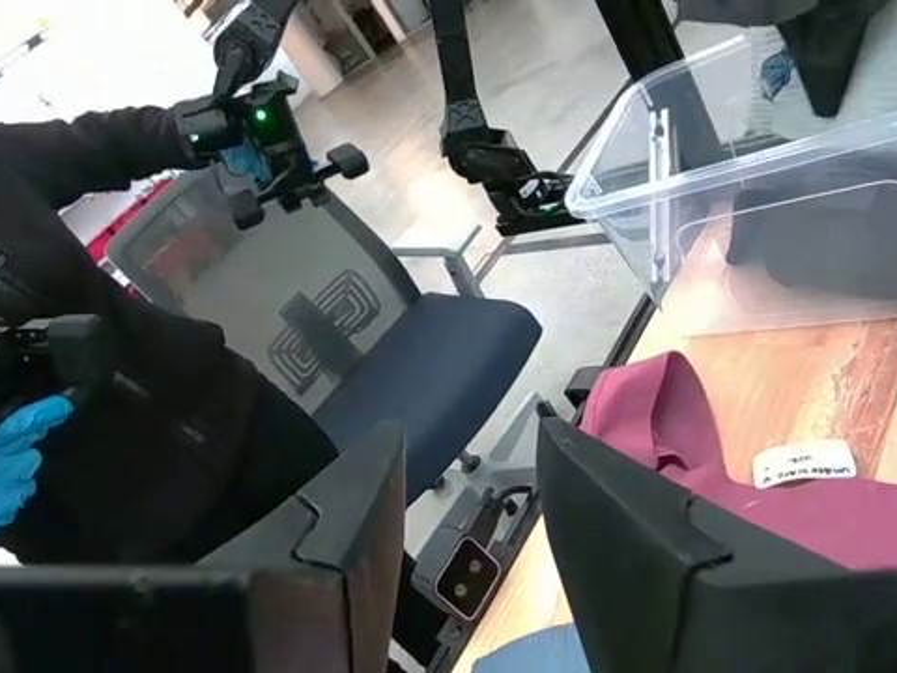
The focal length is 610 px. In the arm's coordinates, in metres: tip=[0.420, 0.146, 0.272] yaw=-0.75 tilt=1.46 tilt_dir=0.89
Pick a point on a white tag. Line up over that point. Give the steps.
White tag: pixel (821, 458)
Where the gripper would land: below the picture
Gap right in the picture ≈ 0.101 m
Gap up in the picture ≈ 0.180 m
Picture right, in the arm's axes = (cos(yaw), sin(yaw)) = (cos(-0.75), sin(-0.75)) = (0.732, -0.682)
Picture up, in the arm's axes = (-sin(yaw), cos(yaw)) = (0.682, 0.732)
Move = gap right × picture right + gap up × picture up = 0.101 × (0.732, -0.682) + 0.180 × (0.682, 0.732) = (0.197, 0.063) m
New position = tip + move = (0.420, 0.146) + (0.197, 0.063) = (0.617, 0.209) m
Length of the move = √(0.197² + 0.063²) = 0.207 m
Already lined up (within 0.02 m)? 0.207 ≥ 0.02, so no
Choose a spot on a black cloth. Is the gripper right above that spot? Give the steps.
Black cloth: pixel (853, 243)
Where the gripper would land: below the picture
Gap right in the picture ≈ 0.184 m
Gap up in the picture ≈ 0.253 m
Picture right, in the arm's axes = (cos(yaw), sin(yaw)) = (cos(-0.75), sin(-0.75)) = (0.732, -0.682)
Picture up, in the arm's axes = (-sin(yaw), cos(yaw)) = (0.682, 0.732)
Move = gap right × picture right + gap up × picture up = 0.184 × (0.732, -0.682) + 0.253 × (0.682, 0.732) = (0.307, 0.060) m
New position = tip + move = (0.420, 0.146) + (0.307, 0.060) = (0.727, 0.206) m
Length of the move = √(0.307² + 0.060²) = 0.313 m
Lined up (within 0.02 m)? 0.313 ≥ 0.02, so no
